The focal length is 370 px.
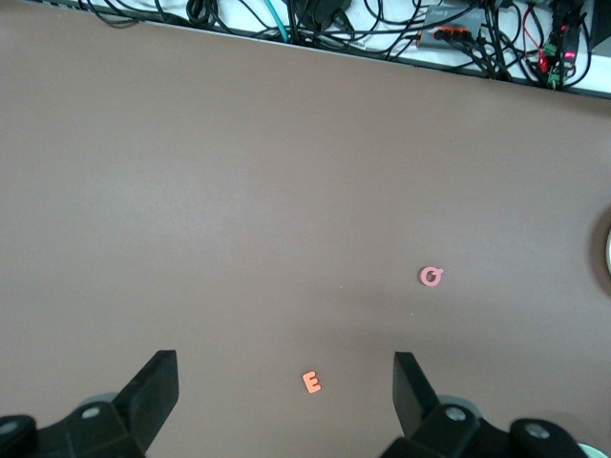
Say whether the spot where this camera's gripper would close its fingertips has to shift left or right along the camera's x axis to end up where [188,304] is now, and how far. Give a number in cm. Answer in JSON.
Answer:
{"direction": "left", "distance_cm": 18.6}

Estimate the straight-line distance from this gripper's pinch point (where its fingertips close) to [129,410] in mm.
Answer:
68

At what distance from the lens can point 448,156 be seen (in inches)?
24.64

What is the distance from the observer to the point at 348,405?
605 millimetres

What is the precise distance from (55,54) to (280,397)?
681 mm

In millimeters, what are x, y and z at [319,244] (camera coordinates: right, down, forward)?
(18, 19, 614)

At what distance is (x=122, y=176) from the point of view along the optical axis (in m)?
0.609

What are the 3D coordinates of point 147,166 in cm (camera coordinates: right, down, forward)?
(-26.7, -11.0, 61.1)

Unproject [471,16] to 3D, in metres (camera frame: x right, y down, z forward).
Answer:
(0.267, -0.356, 0.603)

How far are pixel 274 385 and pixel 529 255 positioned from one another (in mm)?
480

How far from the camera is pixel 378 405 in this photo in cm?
60.6

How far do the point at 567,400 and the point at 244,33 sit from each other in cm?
82.9

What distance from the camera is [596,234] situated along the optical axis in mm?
627

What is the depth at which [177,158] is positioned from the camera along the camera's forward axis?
613 mm

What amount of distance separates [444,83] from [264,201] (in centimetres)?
36.8

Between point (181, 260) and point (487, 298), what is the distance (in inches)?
20.18

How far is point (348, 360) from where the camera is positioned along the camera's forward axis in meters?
0.608

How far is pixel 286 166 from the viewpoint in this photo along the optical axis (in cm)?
61.7

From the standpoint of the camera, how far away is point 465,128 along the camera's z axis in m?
0.629

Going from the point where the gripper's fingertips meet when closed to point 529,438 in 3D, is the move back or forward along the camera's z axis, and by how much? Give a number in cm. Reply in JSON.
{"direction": "back", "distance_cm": 7.1}

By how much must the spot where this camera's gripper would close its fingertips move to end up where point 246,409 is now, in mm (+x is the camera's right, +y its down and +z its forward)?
(-90, 226, 436)

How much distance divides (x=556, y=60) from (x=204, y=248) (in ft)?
2.224
